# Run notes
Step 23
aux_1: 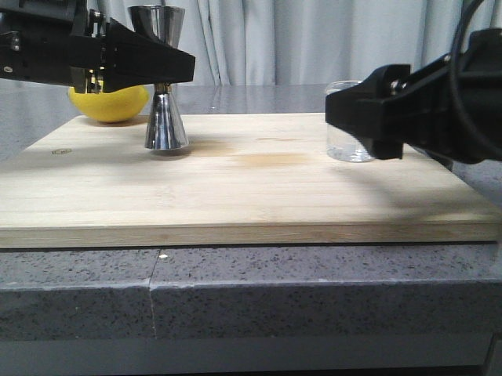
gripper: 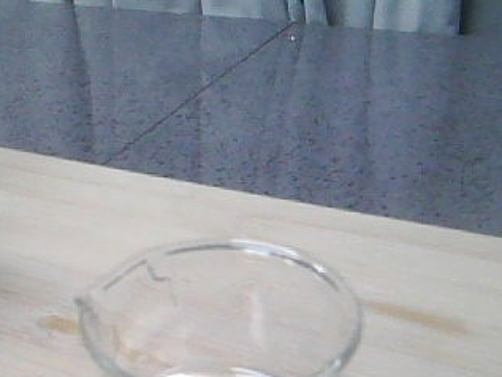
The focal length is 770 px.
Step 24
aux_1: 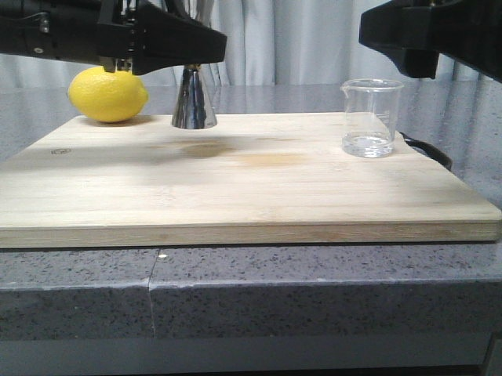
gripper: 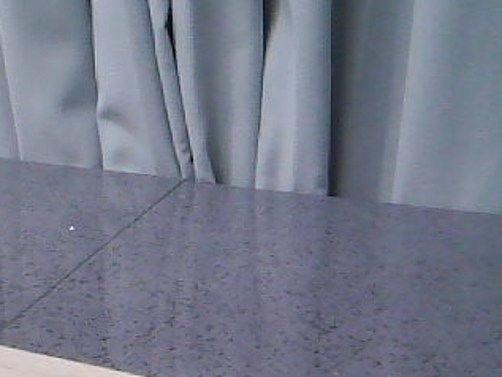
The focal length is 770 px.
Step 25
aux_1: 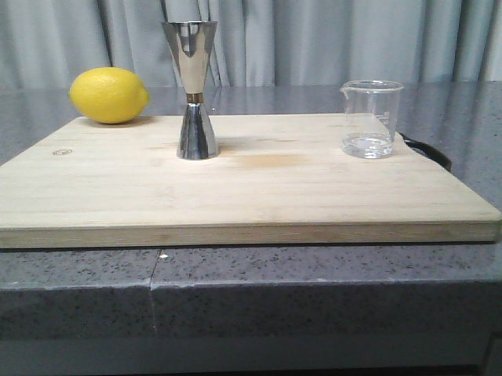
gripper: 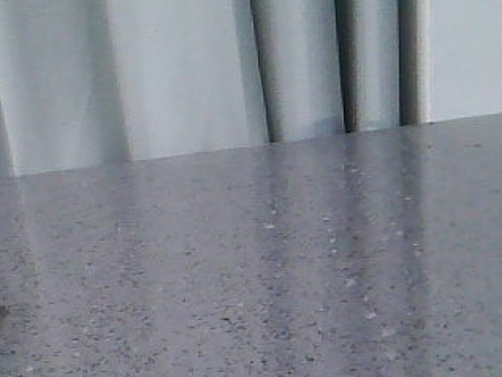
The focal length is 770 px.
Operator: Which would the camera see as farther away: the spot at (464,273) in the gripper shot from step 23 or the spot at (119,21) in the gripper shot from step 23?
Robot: The spot at (119,21) in the gripper shot from step 23.
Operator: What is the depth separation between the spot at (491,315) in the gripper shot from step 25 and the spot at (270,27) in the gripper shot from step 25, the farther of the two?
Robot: 36.1 cm.
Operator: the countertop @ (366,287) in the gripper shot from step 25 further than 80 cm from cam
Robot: No.
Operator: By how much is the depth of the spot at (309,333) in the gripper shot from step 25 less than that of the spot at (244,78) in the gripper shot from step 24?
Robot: 25.7 cm.
